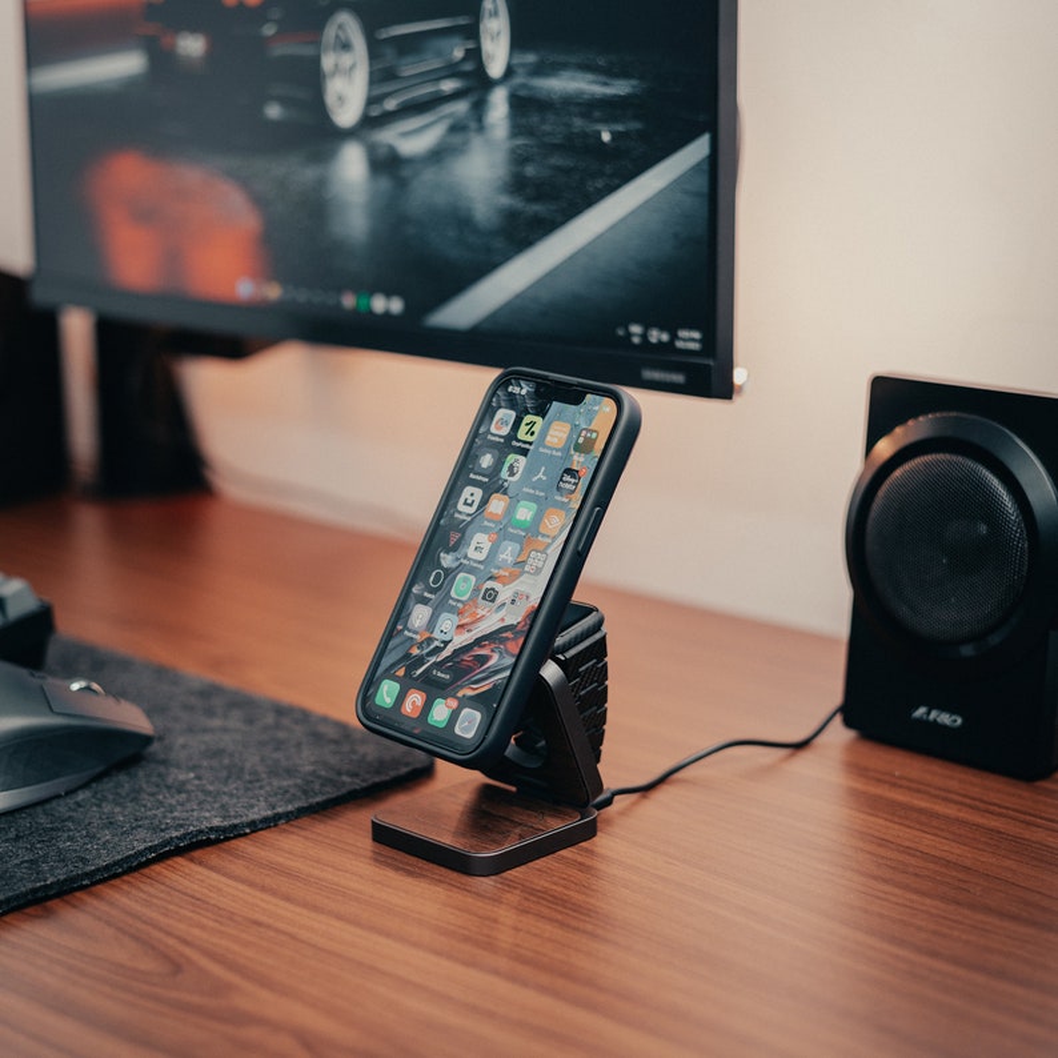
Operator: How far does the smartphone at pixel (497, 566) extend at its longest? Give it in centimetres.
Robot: It measures roughly 14.3 cm.
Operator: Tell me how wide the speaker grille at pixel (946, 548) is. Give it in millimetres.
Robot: Approximately 74 mm.
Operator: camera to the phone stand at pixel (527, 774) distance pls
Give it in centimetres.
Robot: 80.7 cm from the camera.
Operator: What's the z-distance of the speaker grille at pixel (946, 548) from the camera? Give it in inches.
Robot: The camera is 33.7 in from the speaker grille at pixel (946, 548).
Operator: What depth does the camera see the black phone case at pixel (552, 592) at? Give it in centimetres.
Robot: 76.9 cm.
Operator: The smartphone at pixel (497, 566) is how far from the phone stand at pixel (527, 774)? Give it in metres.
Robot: About 0.078 m apart.
